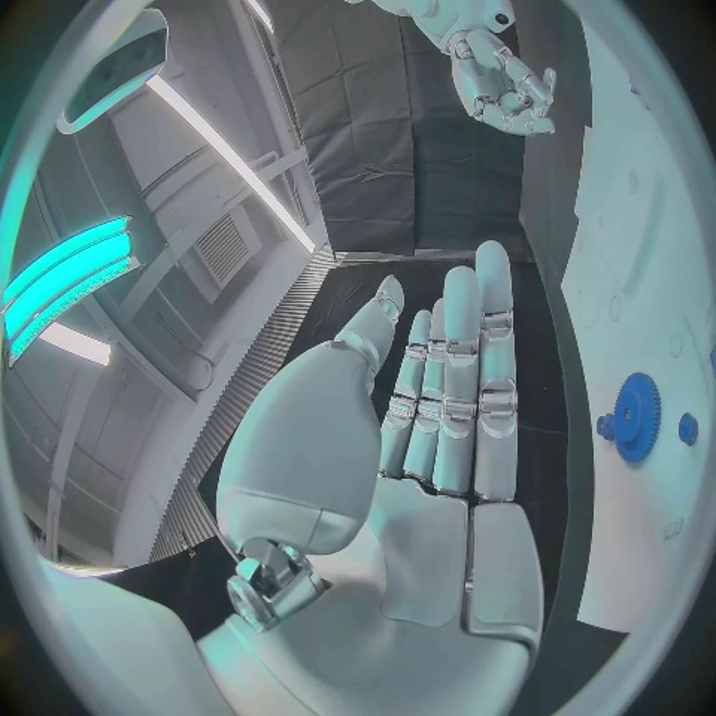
the depth at the spot at (531, 458) (metres)? Digits only. -> 0.508
how about the spot at (533, 427), is it farther than 0.4 m from the camera
True or false? -> True.
What's the as-the-crow-flies distance from the spot at (531, 458) to the spot at (272, 316) (metres)? Digits only. -> 1.804
Please report the distance between the lens and the spot at (409, 163). (in metres) Digits only. -> 0.841
How much distance lies between the spot at (208, 188) and the spot at (470, 149), point to point (metres)? Digits only. -> 2.205
